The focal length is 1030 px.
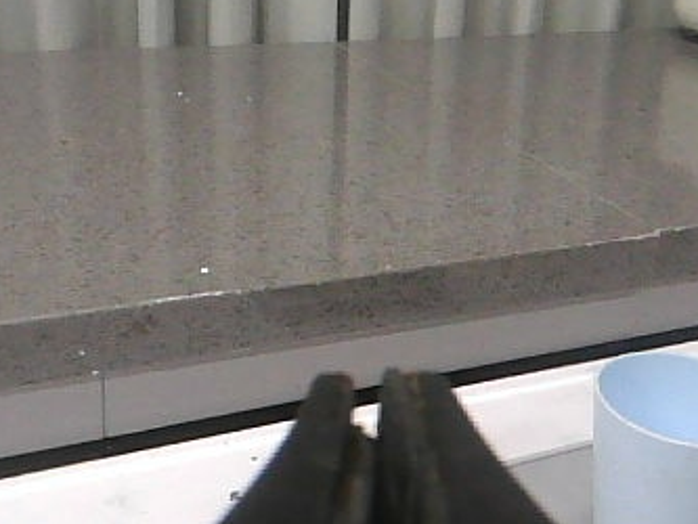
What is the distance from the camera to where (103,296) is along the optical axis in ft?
1.899

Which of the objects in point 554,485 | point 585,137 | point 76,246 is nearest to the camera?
point 554,485

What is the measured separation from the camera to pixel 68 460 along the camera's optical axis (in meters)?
0.606

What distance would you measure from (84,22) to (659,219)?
2.347 ft

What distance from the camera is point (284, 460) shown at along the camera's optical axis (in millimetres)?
100

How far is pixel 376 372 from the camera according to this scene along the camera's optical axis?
663 mm

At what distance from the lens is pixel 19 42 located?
3.747ft

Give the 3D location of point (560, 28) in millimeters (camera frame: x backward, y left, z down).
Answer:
(-1388, -290, -320)

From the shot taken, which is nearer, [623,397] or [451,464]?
[451,464]

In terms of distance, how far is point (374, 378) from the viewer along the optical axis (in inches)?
26.18

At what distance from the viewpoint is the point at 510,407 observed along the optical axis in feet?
2.171

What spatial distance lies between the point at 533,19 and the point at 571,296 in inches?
29.47

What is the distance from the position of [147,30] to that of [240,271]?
2.068 feet

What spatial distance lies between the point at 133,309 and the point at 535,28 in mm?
929

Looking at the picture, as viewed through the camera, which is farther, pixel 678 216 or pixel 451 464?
pixel 678 216

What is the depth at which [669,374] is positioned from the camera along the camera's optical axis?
0.477m

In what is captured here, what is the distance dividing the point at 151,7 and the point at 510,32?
478 mm

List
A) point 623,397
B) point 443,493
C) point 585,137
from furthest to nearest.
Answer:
1. point 585,137
2. point 623,397
3. point 443,493

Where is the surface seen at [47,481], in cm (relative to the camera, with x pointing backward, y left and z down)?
(-58.3, 16.6, 12.0)

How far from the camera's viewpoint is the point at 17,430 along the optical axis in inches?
23.06

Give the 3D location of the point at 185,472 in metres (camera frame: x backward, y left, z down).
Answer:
(-0.595, 0.093, 0.119)

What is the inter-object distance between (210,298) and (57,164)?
0.260 metres

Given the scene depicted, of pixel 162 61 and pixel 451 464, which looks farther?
pixel 162 61
